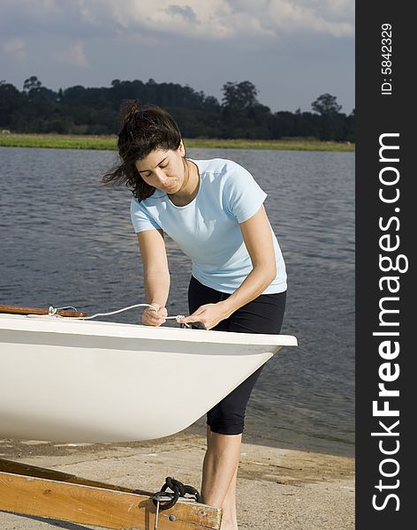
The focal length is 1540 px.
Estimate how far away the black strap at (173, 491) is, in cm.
483.7
